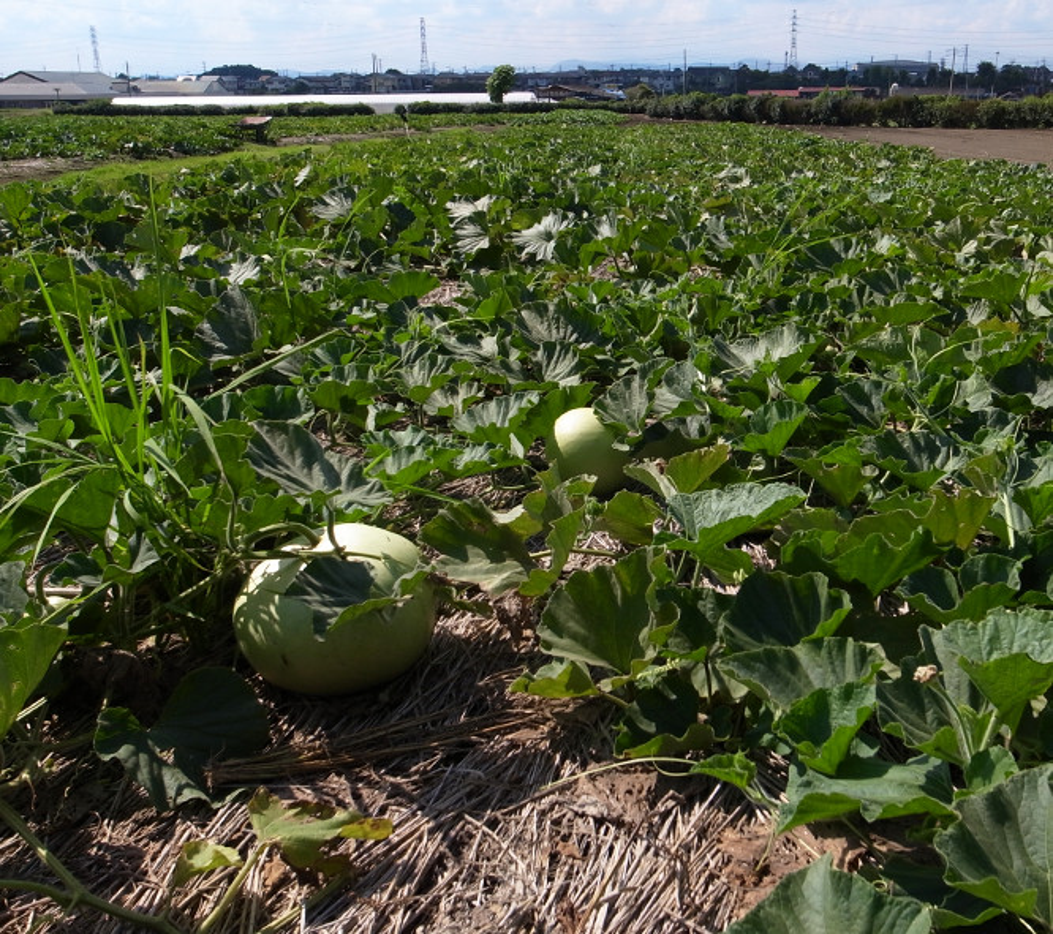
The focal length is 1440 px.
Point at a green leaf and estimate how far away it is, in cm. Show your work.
Position in the image: (867, 790)
Edges: (786, 798), (951, 784)
Apparent size = √((951 - 786)² + (798 - 784)²) = 166 px
True size ≈ 22.2 cm
Depth = focal length · true size / apparent size = 1440 · 22.2 / 166 = 192.6 cm
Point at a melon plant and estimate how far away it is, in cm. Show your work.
Position in the image: (337, 612)
Edges: (237, 642), (430, 585)
Apparent size = √((430 - 237)² + (642 - 585)²) = 201 px
True size ≈ 27.5 cm
Depth = focal length · true size / apparent size = 1440 · 27.5 / 201 = 197.0 cm
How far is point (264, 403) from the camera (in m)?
2.003
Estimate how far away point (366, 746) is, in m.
1.962
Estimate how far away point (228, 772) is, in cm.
195.6
